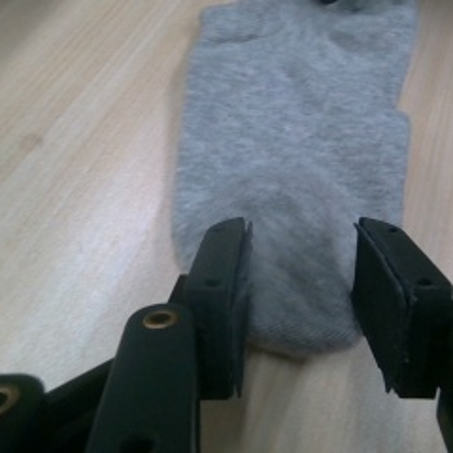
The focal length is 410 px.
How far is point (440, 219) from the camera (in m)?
0.14
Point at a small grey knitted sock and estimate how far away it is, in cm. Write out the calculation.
Pixel: (297, 129)
Opposite edges: (180, 161), (402, 183)
Size in pixels = √((402 − 180)² + (183 − 161)²) = 223 px
Physical size ≈ 6.6 cm
Distance from the camera = focal length × physical size ÷ size in pixels = 410 × 6.6 ÷ 223 = 12.1 cm
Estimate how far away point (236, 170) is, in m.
0.11
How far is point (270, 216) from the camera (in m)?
0.10
